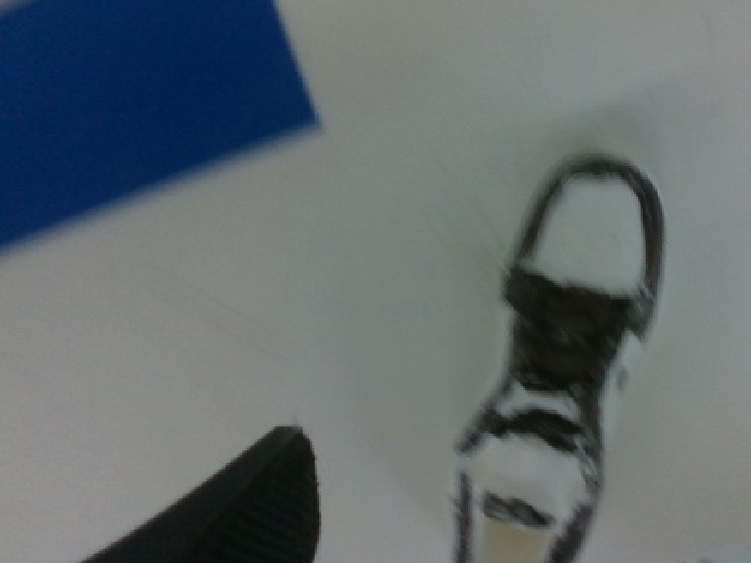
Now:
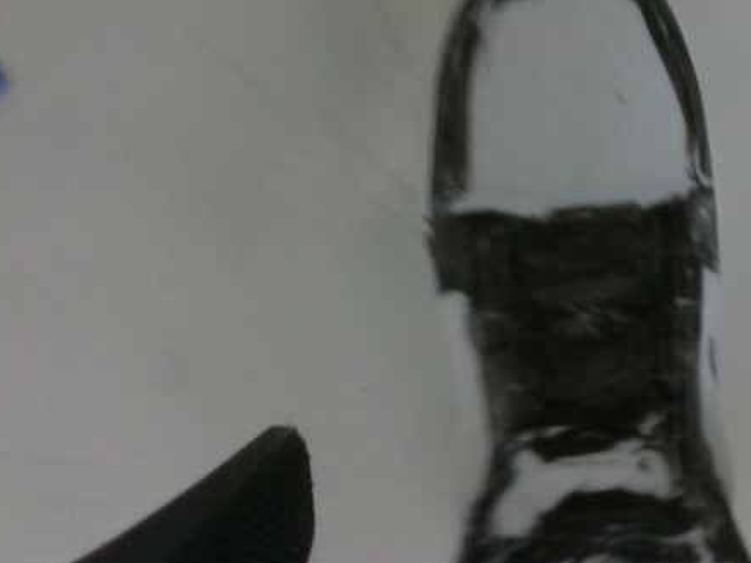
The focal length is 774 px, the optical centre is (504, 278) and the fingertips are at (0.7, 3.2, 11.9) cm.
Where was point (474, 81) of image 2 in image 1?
[551, 211]
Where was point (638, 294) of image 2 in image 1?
[592, 331]
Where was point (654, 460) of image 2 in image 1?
[572, 403]
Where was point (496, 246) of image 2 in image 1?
[538, 291]
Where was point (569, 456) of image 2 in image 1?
[536, 390]
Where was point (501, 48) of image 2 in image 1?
[570, 201]
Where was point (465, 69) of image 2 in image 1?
[547, 201]
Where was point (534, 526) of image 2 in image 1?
[514, 417]
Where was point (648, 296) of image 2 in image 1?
[596, 332]
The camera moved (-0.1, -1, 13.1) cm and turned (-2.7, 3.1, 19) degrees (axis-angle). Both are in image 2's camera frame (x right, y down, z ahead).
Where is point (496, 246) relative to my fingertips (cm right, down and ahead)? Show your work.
Match in image 1: (538, 291)
Lens distortion: small
With the camera's turn undone = (538, 291) rotated by (2.7, -3.1, -19) degrees = (493, 250)
Shift in y = 250 - 246 = 4 px, too small to triangulate
Depth ~ 11.6 cm
Right of the camera = (x - centre x) * depth / focal length = (496 - 504) * 11.6 / 774 = -0.1 cm
Down from the camera = (y - centre y) * depth / focal length = (246 - 278) * 11.6 / 774 = -0.5 cm
From the fingertips = (right, down, depth) - fingertips = (-0.1, -0.5, 11.6) - (0.7, 3.2, 11.9) = (-0.8, -3.7, -0.3) cm
Between the fingers? no
